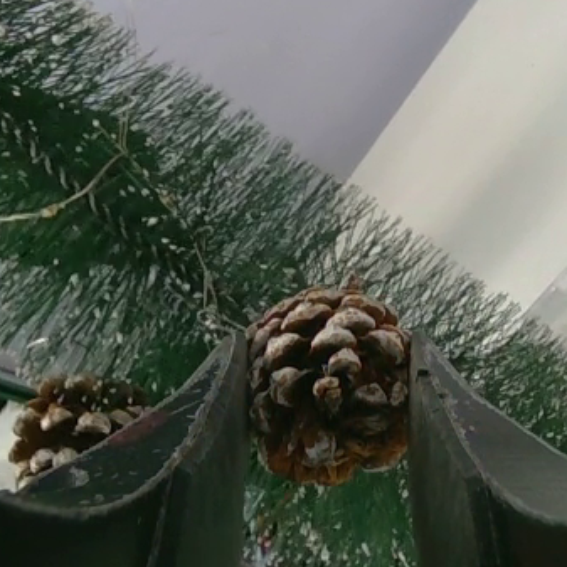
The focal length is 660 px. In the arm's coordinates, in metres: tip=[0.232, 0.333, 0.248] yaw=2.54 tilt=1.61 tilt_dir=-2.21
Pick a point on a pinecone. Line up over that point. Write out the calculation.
Pinecone: pixel (330, 350)
Spot straight below the gripper: (335, 352)
Error right in the picture ≈ 0.010 m
Error up in the picture ≈ -0.009 m
Picture right, in the arm's axes = (cos(yaw), sin(yaw)) = (cos(2.54), sin(2.54)) = (-0.824, 0.566)
Picture up, in the arm's axes = (-sin(yaw), cos(yaw)) = (-0.566, -0.824)
Move = error right × picture right + error up × picture up = 0.010 × (-0.824, 0.566) + (-0.009) × (-0.566, -0.824) = (-0.003, 0.013) m
Goal = tip + move = (0.232, 0.333) + (-0.003, 0.013) = (0.229, 0.346) m
Distance to move = √((-0.003)² + 0.013²) = 0.013 m
Lined up already (within 0.02 m)? 0.013 < 0.02, so yes
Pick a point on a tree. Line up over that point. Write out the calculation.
Tree: pixel (121, 214)
Spot straight below the gripper: (335, 352)
Error right in the picture ≈ -0.038 m
Error up in the picture ≈ 0.044 m
Picture right, in the arm's axes = (cos(yaw), sin(yaw)) = (cos(2.54), sin(2.54)) = (-0.824, 0.566)
Picture up, in the arm's axes = (-sin(yaw), cos(yaw)) = (-0.566, -0.824)
Move = error right × picture right + error up × picture up = -0.038 × (-0.824, 0.566) + 0.044 × (-0.566, -0.824) = (0.006, -0.058) m
Goal = tip + move = (0.232, 0.333) + (0.006, -0.058) = (0.238, 0.275) m
Distance to move = √(0.006² + (-0.058)²) = 0.058 m
Lined up already (within 0.02 m)? 0.058 ≥ 0.02, so no
